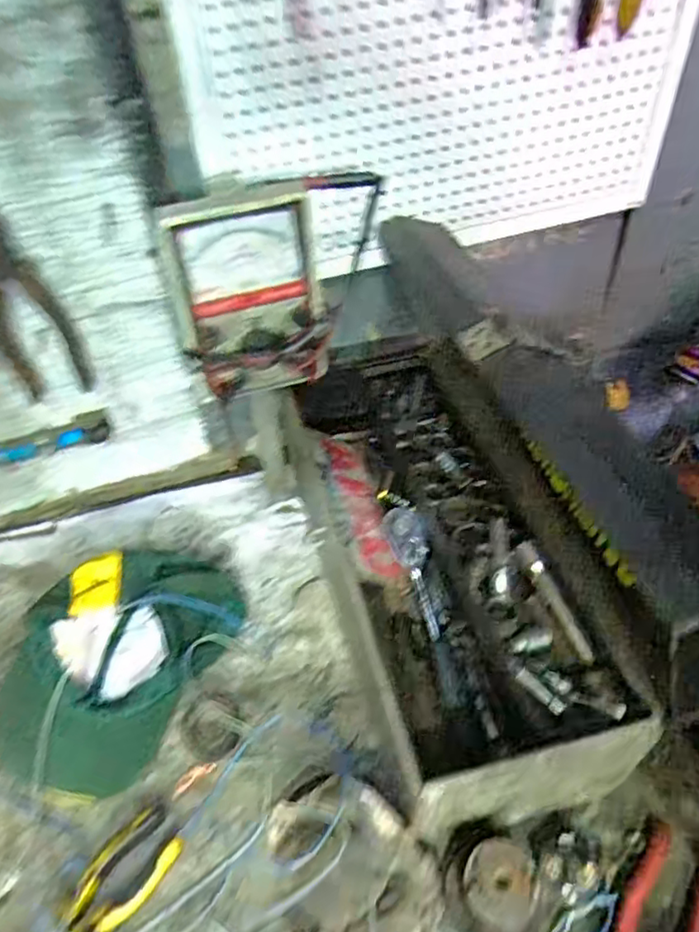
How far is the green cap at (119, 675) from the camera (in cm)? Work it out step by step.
Endpoints: (179, 553), (21, 781)
Real size ≈ 27.9 cm
Size in pixels = √((179 - 21)² + (781 - 553)²) = 277 px
Focal length ≈ 630 px
Distance from the camera = focal length × real size / size in pixels = 630 × 27.9 / 277 = 63.5 cm
